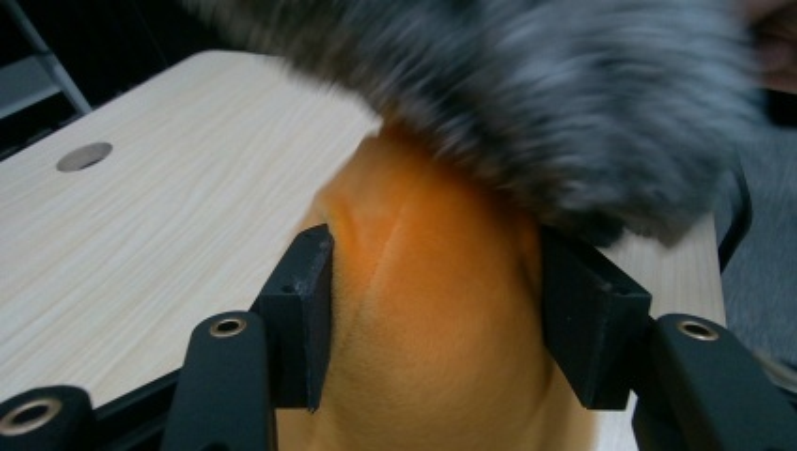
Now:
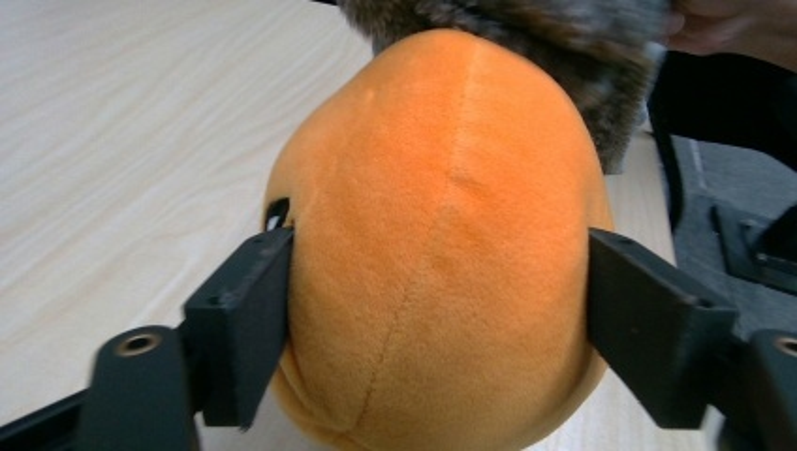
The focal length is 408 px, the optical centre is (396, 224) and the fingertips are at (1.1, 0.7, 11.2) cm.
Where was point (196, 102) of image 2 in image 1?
[265, 176]
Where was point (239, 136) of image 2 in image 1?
[299, 205]
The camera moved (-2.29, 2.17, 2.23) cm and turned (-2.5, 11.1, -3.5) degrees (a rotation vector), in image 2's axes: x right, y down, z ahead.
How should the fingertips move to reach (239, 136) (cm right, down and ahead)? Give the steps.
In image 1: (299, 205)
Lens distortion: small
Corrected for the turn = (299, 205) rotated by (2.5, -11.1, 3.5) degrees = (212, 176)
Disparity in y = 176 − 136 = 40 px
Pixels from centre = 176 − 224 = -48 px
Depth = (focal length × move down − pixels from centre × move ahead) ÷ disparity = (408 × 2.17 − (-48) × 2.23) ÷ 40 = (885.36 − (-107.04)) ÷ 40 = 992.4 ÷ 40 = 24.8 cm
Right of the camera = (x − centre x) × depth ÷ focal length = (239 − 396) × 24.8 ÷ 408 = -9.5 cm
Down from the camera = (y − centre y) × depth ÷ focal length = (136 − 224) × 24.8 ÷ 408 = -5.3 cm
From the fingertips = (right, down, depth) − fingertips = (-9.5, -5.3, 24.8) − (1.1, 0.7, 11.2) = (-10.6, -6.0, 13.6) cm
Is that point where the fingertips would close? no
